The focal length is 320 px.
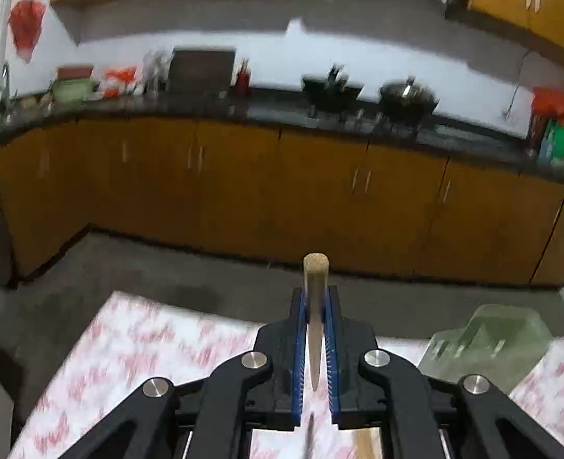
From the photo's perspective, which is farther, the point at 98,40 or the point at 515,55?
the point at 98,40

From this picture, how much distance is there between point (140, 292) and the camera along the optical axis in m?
1.378

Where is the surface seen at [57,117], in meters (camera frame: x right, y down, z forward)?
(-1.173, -0.546, 1.270)

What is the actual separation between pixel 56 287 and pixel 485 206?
84.88 inches

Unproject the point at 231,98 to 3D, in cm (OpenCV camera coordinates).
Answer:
(-29.4, -73.1, 168.5)

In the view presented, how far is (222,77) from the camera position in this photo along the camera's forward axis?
5.653 ft

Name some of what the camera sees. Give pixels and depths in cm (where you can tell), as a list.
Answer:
- pale green perforated utensil holder (488,347)
- wooden chopstick (315,289)
- red-and-white floral cloth (151,347): 38.6 cm

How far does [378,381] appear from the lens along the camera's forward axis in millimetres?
69

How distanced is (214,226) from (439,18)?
176.5cm

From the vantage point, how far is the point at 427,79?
5.272ft

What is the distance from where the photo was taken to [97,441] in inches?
1.84

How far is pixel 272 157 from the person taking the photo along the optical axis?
1.383 metres

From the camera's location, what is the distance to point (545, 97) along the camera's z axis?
1.389 metres

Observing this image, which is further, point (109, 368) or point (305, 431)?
point (109, 368)

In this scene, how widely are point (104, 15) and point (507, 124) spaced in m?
2.887

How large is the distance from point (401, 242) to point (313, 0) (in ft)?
4.753

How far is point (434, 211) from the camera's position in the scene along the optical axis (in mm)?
1391

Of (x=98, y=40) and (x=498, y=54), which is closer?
(x=498, y=54)
